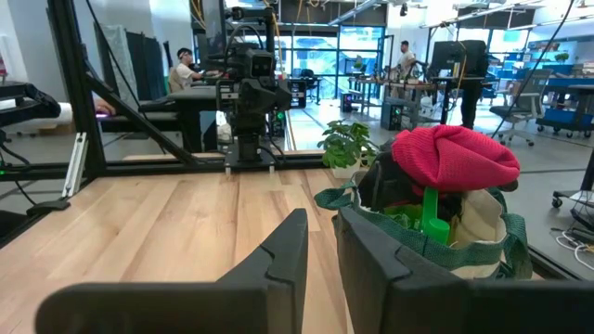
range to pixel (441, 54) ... 436 centimeters
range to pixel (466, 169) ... 20 centimeters
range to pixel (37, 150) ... 333 centimeters
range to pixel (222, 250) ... 43 centimeters
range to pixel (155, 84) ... 522 centimeters
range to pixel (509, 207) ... 245 centimeters
